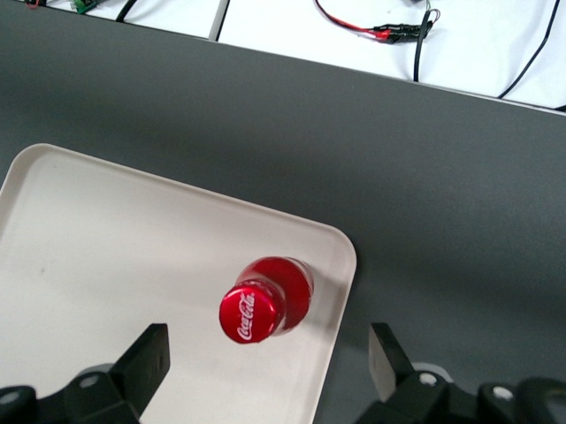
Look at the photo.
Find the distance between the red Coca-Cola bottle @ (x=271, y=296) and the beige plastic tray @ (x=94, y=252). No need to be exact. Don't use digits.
Eleven inches
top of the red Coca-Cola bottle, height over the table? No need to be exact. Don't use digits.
Seven inches
